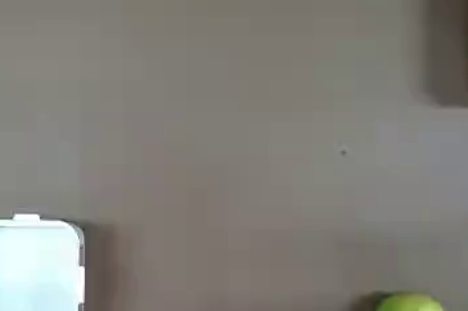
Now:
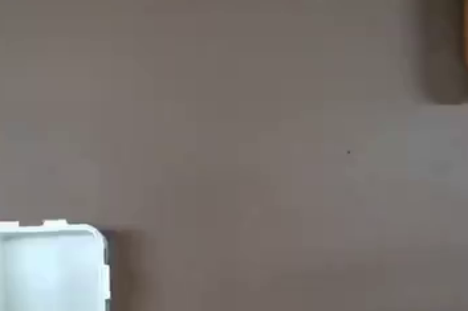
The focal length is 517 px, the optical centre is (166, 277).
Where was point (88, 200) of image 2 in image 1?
[62, 191]
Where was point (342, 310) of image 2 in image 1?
out of view
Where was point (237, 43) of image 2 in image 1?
[234, 27]
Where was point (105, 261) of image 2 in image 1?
[80, 262]
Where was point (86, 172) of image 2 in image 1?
[62, 161]
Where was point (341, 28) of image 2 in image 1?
[346, 18]
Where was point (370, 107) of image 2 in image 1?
[371, 107]
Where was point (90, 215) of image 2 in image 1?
[64, 206]
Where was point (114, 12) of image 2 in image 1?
out of view
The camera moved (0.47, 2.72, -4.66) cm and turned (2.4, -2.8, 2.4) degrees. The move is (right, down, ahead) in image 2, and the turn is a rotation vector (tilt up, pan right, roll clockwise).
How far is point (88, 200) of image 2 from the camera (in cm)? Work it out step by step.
In image 1: (62, 191)
Lens distortion: small
Without the rotation = (62, 191) rotated by (-2.4, 2.8, -2.4) degrees = (86, 218)
Parallax in y = 218 - 200 = 18 px
Pixels from centre = 218 - 277 = -59 px
Depth = (focal length · move down - pixels from centre · move ahead) / parallax = (517 · 2.72 - (-59) · (-4.66)) / 18 = (1406.24 - 274.94) / 18 = 1131.3 / 18 = 62.8 cm
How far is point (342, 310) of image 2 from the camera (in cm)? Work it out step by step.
In image 1: out of view, so can't triangulate
Depth ≈ 64.9 cm
